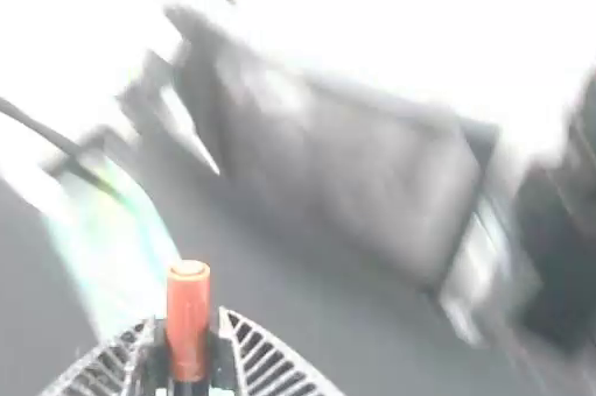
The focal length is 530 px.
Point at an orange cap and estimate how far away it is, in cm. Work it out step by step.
Position in the image: (188, 306)
Opposite edges: (188, 260), (188, 381)
Apparent span = 381 - 260 = 121 px
Physical span ≈ 2.9 cm
Distance = focal length * physical span / apparent span = 530 * 2.9 / 121 = 12.7 cm
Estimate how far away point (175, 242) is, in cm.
54.6
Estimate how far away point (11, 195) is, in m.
0.568
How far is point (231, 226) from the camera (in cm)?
58.4
